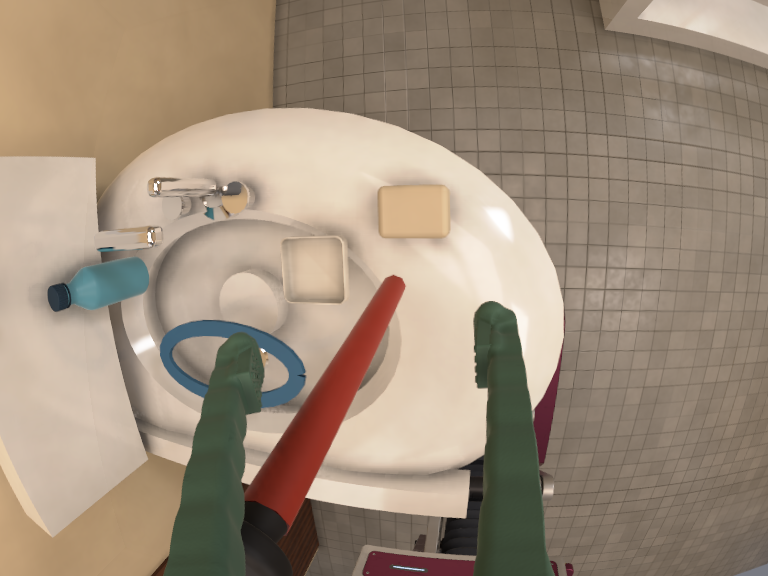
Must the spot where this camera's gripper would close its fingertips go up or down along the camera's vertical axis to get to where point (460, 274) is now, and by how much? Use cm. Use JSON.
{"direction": "up", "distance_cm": 4.1}

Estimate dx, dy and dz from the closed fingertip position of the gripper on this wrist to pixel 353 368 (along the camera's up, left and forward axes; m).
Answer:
(-0.015, 0.007, 0.015)

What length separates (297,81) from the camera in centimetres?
132.3

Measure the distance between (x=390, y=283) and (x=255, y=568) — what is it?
0.24 metres

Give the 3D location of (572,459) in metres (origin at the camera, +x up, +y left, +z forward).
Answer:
(-0.739, -0.813, 1.401)

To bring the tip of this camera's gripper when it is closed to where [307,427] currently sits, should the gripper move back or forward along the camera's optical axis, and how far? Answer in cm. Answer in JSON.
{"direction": "back", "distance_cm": 3.0}

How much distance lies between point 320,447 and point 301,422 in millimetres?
13

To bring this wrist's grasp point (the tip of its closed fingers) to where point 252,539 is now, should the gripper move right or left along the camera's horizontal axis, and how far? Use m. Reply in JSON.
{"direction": "left", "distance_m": 0.027}

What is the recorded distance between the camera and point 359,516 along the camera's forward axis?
170.4 cm

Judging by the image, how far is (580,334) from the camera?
4.249 feet

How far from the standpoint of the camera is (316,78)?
1.30 metres

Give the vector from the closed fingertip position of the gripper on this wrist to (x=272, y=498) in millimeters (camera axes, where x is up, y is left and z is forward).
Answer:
(-43, 28, -65)

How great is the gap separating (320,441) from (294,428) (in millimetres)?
12

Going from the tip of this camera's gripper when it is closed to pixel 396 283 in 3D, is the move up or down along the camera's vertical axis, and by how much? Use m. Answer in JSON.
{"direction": "up", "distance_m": 0.028}

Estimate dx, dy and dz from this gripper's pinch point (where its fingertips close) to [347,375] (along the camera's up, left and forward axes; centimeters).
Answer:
(-1.7, 0.9, 0.8)

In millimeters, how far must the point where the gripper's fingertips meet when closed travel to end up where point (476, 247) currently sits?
311

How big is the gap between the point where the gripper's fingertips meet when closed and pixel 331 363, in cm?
3.1

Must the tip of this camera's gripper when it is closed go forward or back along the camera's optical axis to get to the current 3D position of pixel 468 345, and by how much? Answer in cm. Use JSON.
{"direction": "forward", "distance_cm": 30.2}

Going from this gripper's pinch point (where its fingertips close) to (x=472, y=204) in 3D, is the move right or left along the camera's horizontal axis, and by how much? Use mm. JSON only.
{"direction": "right", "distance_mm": 115}

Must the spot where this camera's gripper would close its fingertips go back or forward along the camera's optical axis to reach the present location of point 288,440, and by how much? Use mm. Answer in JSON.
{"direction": "back", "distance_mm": 38}
